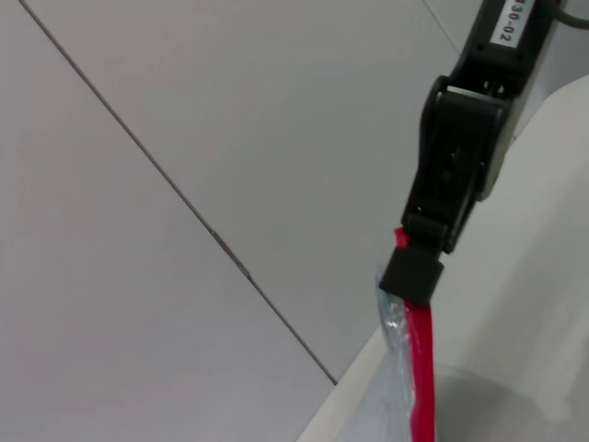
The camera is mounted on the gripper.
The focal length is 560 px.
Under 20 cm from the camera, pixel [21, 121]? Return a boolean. false
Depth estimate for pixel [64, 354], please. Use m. 0.331 m.
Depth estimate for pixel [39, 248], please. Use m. Approximately 0.336 m.
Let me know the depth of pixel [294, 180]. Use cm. 44.9 cm or so.
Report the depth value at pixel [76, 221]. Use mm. 351 mm.
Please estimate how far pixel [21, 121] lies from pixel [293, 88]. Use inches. Around 8.3 in, point to point.
